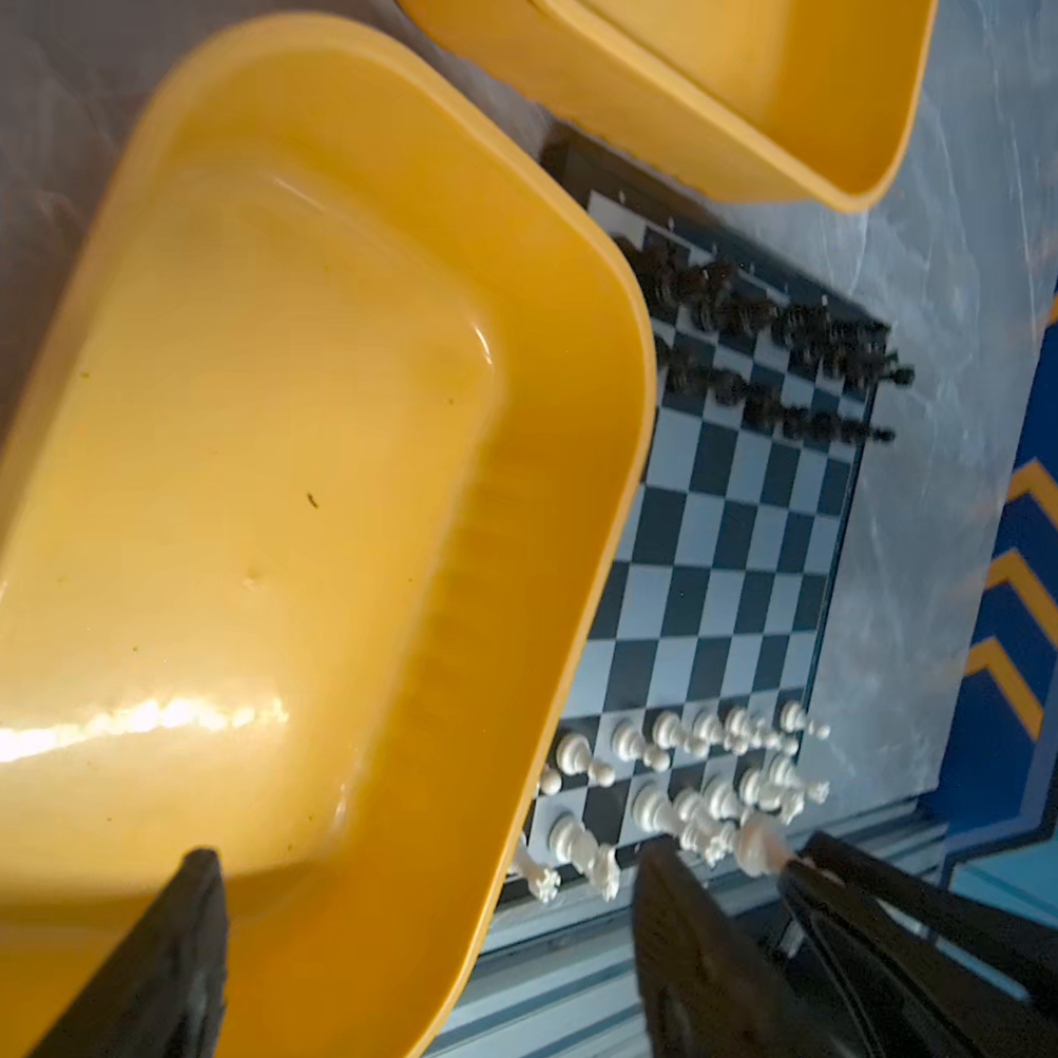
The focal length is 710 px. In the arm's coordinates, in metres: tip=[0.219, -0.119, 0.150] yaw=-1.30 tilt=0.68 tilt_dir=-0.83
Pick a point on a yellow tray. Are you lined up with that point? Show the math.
Yellow tray: pixel (265, 618)
Where the gripper would land, going straight down: (144, 603)
Error right in the image ≈ 0.036 m
Error up in the image ≈ -0.012 m
Image right, in the arm's axes = (cos(yaw), sin(yaw)) = (cos(-1.30), sin(-1.30)) = (0.267, -0.964)
Image up, in the arm's axes = (-sin(yaw), cos(yaw)) = (0.964, 0.267)
Move = error right × image right + error up × image up = 0.036 × (0.267, -0.964) + (-0.012) × (0.964, 0.267) = (-0.002, -0.038) m
Goal = tip + move = (0.219, -0.119) + (-0.002, -0.038) = (0.217, -0.157) m
Length of the move = √((-0.002)² + (-0.038)²) = 0.038 m
Lined up (within 0.02 m)? 0.038 ≥ 0.02, so no
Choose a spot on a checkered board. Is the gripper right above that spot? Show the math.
Checkered board: pixel (715, 600)
Where the gripper would land, going straight down: (144, 603)
Error right in the image ≈ 0.267 m
Error up in the image ≈ -0.049 m
Image right, in the arm's axes = (cos(yaw), sin(yaw)) = (cos(-1.30), sin(-1.30)) = (0.267, -0.964)
Image up, in the arm's axes = (-sin(yaw), cos(yaw)) = (0.964, 0.267)
Move = error right × image right + error up × image up = 0.267 × (0.267, -0.964) + (-0.049) × (0.964, 0.267) = (0.024, -0.270) m
Goal = tip + move = (0.219, -0.119) + (0.024, -0.270) = (0.243, -0.389) m
Length of the move = √(0.024² + (-0.270)²) = 0.271 m
Lined up (within 0.02 m)? 0.271 ≥ 0.02, so no
